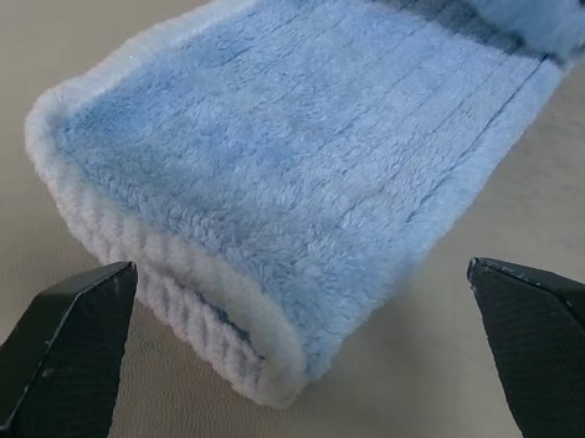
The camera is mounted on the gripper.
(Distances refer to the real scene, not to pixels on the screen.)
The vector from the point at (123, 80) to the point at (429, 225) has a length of 91 mm.
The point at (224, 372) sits 110 mm from the camera.
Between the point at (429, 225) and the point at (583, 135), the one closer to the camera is the point at (429, 225).
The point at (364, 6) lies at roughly 181 mm from the camera.
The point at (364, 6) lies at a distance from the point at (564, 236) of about 106 mm.
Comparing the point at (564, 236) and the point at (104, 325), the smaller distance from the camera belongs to the point at (104, 325).
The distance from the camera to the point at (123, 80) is 133 mm.
